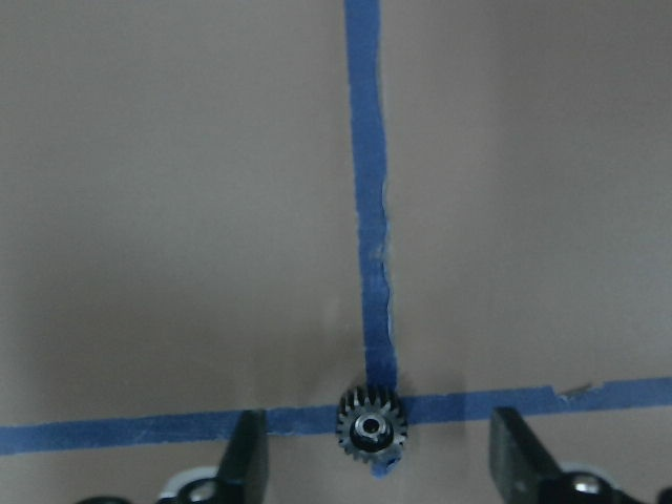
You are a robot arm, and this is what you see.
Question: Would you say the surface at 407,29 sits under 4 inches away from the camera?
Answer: nope

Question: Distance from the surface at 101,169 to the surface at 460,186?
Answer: 4.1 inches

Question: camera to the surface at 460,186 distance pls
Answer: 5.6 inches

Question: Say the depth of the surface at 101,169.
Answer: 5.5 inches

